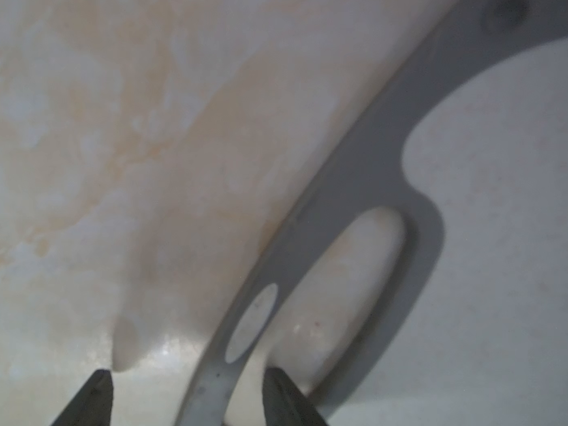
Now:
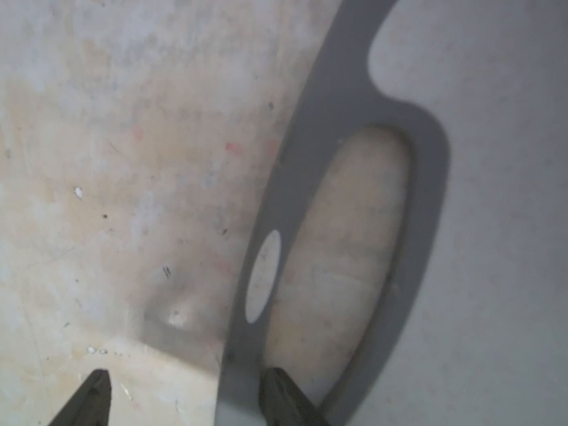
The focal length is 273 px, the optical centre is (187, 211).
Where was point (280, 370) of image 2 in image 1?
on the gripper
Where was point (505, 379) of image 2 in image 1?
out of view
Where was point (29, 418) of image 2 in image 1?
out of view
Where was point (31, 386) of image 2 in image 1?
out of view
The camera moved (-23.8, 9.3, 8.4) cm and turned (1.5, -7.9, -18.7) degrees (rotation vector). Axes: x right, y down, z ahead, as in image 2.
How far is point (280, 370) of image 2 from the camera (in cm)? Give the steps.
In image 1: it moves with the camera, so can't triangulate
Estimated depth ≈ 8.8 cm
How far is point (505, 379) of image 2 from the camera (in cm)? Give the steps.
In image 1: out of view, so can't triangulate
Estimated depth ≈ 7.4 cm
